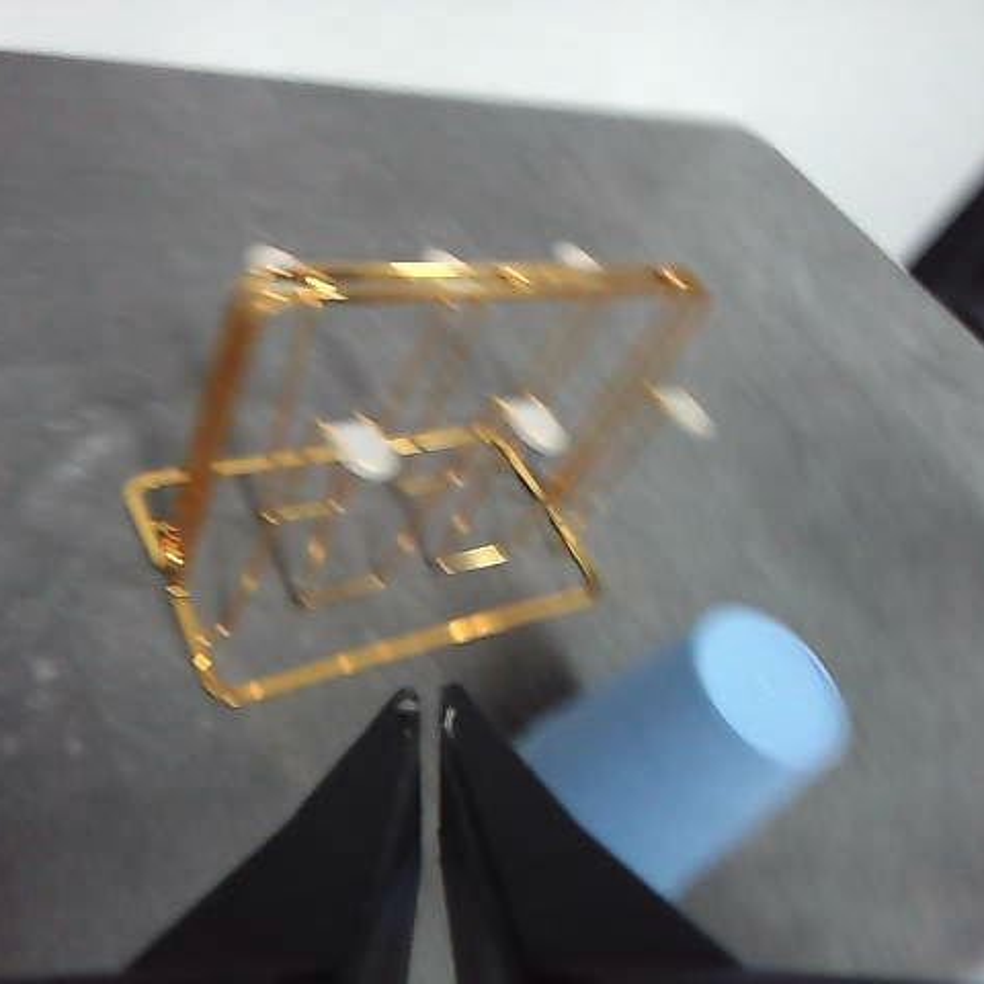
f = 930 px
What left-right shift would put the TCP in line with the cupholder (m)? 0.020 to the left
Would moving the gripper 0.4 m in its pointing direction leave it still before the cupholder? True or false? False.
